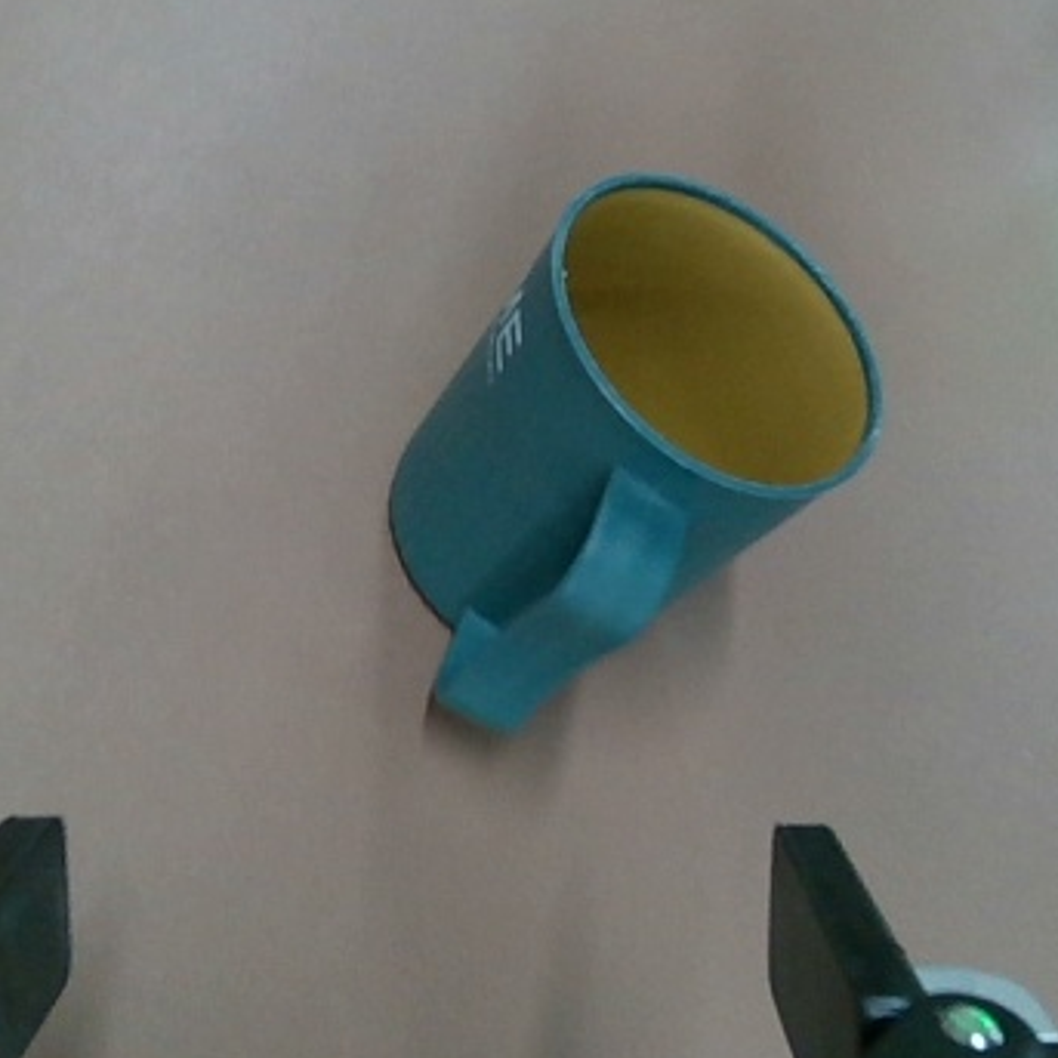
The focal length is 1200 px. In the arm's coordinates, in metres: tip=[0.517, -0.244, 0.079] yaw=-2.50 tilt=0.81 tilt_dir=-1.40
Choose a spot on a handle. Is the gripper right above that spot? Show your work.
Handle: pixel (504, 667)
Spot straight below the gripper: (252, 957)
Offset right in the image ≈ 0.037 m
Offset up in the image ≈ 0.051 m
Image right, in the arm's axes = (cos(yaw), sin(yaw)) = (cos(-2.50), sin(-2.50)) = (-0.801, -0.598)
Image up, in the arm's axes = (-sin(yaw), cos(yaw)) = (0.598, -0.801)
Move = offset right * image right + offset up * image up = 0.037 * (-0.801, -0.598) + 0.051 * (0.598, -0.801) = (0.001, -0.063) m
Target = tip + move = (0.517, -0.244) + (0.001, -0.063) = (0.518, -0.307) m
Length of the move = sqrt(0.001^2 + (-0.063)^2) = 0.063 m
Lined up (within 0.02 m)? 0.063 >= 0.02, so no
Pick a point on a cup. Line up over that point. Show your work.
Cup: pixel (667, 390)
Spot straight below the gripper: (252, 957)
Offset right in the image ≈ 0.083 m
Offset up in the image ≈ 0.131 m
Image right, in the arm's axes = (cos(yaw), sin(yaw)) = (cos(-2.50), sin(-2.50)) = (-0.801, -0.598)
Image up, in the arm's axes = (-sin(yaw), cos(yaw)) = (0.598, -0.801)
Move = offset right * image right + offset up * image up = 0.083 * (-0.801, -0.598) + 0.131 * (0.598, -0.801) = (0.012, -0.155) m
Target = tip + move = (0.517, -0.244) + (0.012, -0.155) = (0.529, -0.399) m
Length of the move = sqrt(0.012^2 + (-0.155)^2) = 0.155 m
Lined up before moving (within 0.02 m)? 0.155 >= 0.02, so no
